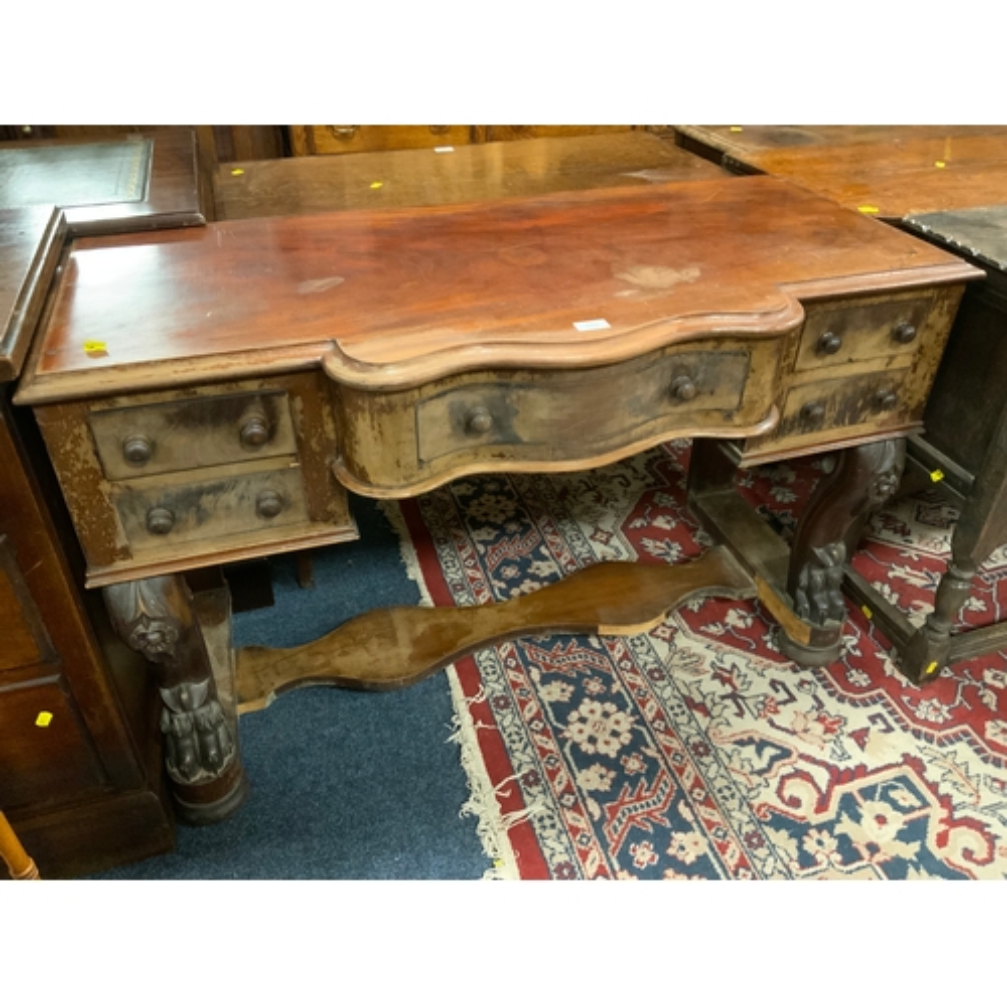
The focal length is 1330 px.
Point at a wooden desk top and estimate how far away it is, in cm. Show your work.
Pixel: (462, 282)
Endpoints: (51, 323), (969, 266)
Apparent span = √((969 - 51)² + (323 - 266)²) = 920 px
True span ≈ 128.4 cm
Distance = focal length × true span / apparent span = 1330 × 128.4 / 920 = 185.6 cm
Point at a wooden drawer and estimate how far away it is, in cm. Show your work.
Pixel: (550, 415)
Endpoints: (341, 448), (772, 379)
Apparent span = √((772 - 341)² + (448 - 379)²) = 436 px
True span ≈ 59.1 cm
Distance = focal length × true span / apparent span = 1330 × 59.1 / 436 = 180.3 cm
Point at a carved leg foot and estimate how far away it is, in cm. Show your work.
Pixel: (184, 695)
Endpoints: (146, 579), (224, 818)
Apparent span = √((224 - 146)² + (818 - 579)²) = 251 px
True span ≈ 38.4 cm
Distance = focal length × true span / apparent span = 1330 × 38.4 / 251 = 203.5 cm
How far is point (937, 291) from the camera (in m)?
1.97
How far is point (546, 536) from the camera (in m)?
2.82
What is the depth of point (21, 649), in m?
1.80
